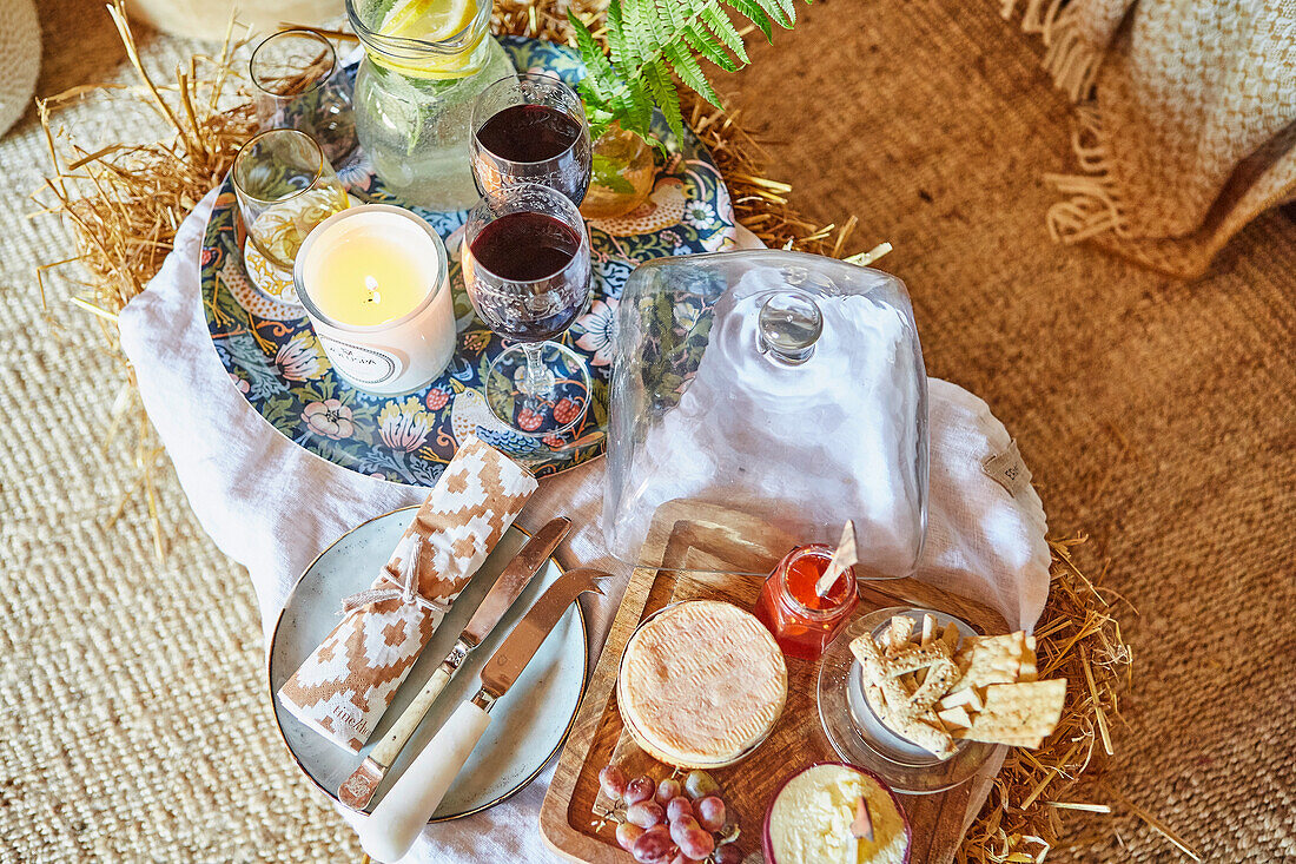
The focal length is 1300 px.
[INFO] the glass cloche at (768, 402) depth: 789 millimeters.
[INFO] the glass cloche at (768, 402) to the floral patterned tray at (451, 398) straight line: 243 millimeters.
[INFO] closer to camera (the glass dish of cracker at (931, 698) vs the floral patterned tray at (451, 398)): The glass dish of cracker.
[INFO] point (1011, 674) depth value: 726 millimeters.
